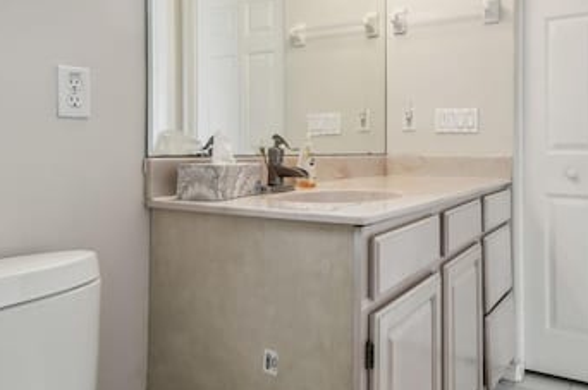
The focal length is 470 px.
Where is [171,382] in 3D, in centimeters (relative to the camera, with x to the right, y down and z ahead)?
(-29, 46, 126)

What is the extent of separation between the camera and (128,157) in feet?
4.05

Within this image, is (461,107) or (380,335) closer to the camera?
(380,335)

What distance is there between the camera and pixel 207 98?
1451mm

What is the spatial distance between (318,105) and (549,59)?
102cm

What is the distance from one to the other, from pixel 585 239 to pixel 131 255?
5.61 feet

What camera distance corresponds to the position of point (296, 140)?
1.80 meters

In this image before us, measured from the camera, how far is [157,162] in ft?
4.21

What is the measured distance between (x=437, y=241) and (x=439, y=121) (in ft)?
3.30

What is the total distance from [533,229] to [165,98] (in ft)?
5.18

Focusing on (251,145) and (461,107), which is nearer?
(251,145)

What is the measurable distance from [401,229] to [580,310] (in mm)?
1319

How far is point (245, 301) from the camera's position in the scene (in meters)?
1.10

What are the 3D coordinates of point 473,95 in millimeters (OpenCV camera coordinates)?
(812, -448, 1954)

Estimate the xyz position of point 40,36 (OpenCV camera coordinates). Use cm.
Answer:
(-52, -34, 107)

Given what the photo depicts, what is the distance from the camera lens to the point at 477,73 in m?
1.94

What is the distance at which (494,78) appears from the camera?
1.89 meters

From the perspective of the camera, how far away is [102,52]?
1.17m

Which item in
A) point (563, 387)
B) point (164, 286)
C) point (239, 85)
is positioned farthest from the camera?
point (563, 387)

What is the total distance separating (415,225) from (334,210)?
0.23m

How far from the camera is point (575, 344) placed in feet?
6.12

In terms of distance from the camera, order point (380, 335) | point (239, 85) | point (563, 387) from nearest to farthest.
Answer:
1. point (380, 335)
2. point (239, 85)
3. point (563, 387)

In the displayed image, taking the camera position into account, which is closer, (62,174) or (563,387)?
(62,174)
